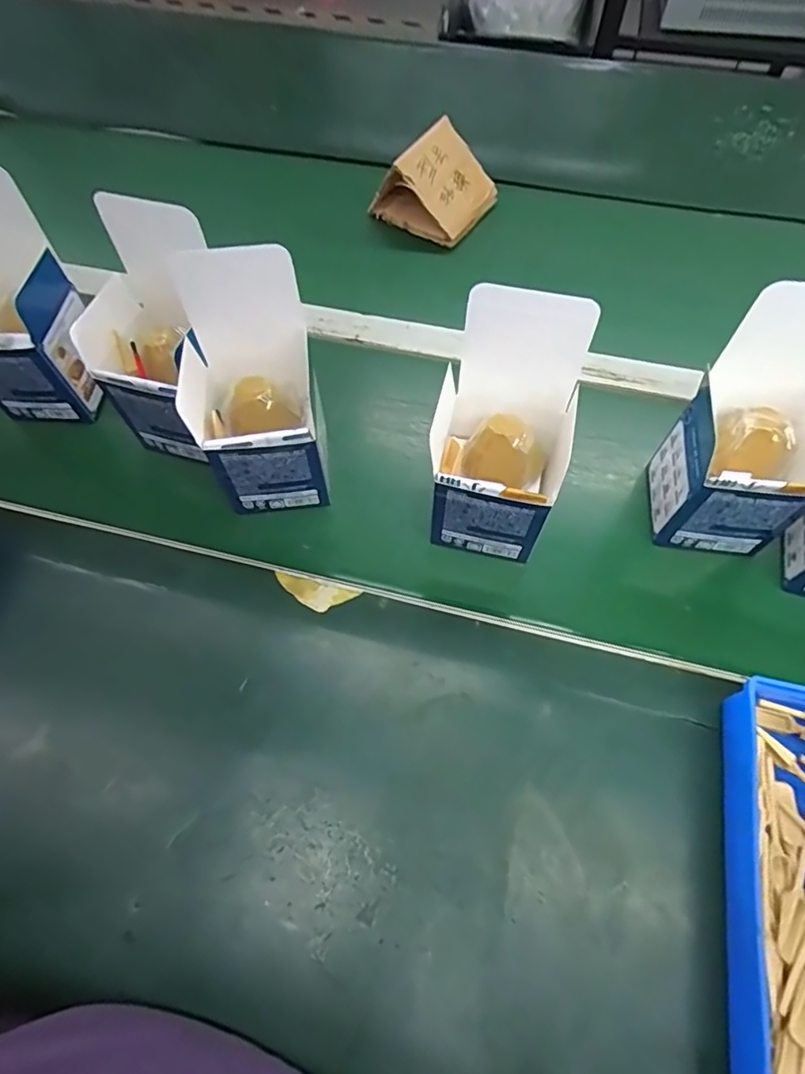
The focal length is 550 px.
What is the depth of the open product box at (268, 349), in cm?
42.0
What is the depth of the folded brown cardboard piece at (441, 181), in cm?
63.0
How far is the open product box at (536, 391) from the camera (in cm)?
39.1
